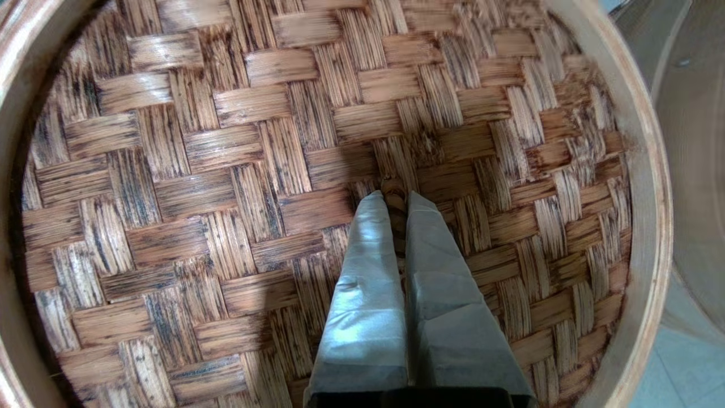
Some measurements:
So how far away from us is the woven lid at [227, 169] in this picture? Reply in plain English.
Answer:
Roughly 146 mm from the viewpoint.
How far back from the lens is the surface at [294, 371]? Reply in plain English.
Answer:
That's 149 mm.
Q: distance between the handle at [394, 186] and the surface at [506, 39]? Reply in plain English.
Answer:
The distance is about 86 mm.
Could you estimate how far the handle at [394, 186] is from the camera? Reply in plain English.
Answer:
I'd say 157 mm.
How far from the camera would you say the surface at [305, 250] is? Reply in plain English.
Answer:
Its depth is about 153 mm.
